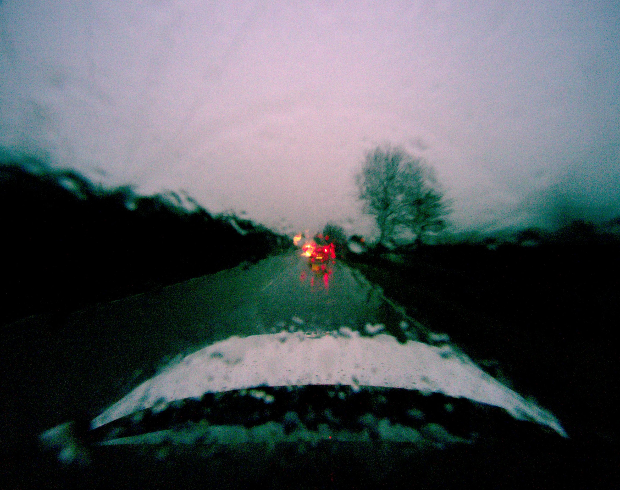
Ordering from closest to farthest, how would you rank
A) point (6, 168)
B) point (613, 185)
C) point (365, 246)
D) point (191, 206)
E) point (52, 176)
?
point (613, 185)
point (6, 168)
point (52, 176)
point (191, 206)
point (365, 246)

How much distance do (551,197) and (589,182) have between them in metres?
0.75

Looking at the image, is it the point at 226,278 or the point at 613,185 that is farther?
the point at 226,278

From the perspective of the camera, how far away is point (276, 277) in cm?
1091

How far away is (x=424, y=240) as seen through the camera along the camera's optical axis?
1765cm

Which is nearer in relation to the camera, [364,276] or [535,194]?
[535,194]

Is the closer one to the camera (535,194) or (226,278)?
(535,194)

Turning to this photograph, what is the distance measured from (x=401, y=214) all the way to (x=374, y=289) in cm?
2140

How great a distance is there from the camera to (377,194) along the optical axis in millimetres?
25428

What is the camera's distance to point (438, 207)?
1610 cm

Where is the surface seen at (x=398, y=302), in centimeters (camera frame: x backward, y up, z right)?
(-613, -154, 221)

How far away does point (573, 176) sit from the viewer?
19.1 ft

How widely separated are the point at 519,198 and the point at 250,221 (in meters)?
35.6

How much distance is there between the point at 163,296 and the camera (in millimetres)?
7555

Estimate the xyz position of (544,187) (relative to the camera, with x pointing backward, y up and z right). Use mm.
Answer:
(-5863, 1392, 5824)

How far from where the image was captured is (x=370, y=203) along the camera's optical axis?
22.5 m

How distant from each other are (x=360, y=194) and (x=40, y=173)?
72.6 ft

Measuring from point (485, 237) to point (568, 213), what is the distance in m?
5.06

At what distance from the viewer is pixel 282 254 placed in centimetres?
4550

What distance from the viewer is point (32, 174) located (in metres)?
9.01

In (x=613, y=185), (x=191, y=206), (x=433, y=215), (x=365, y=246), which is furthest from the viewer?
(x=365, y=246)

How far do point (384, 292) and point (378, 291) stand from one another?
0.20 m

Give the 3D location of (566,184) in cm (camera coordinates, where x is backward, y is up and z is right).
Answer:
(-575, 144, 625)
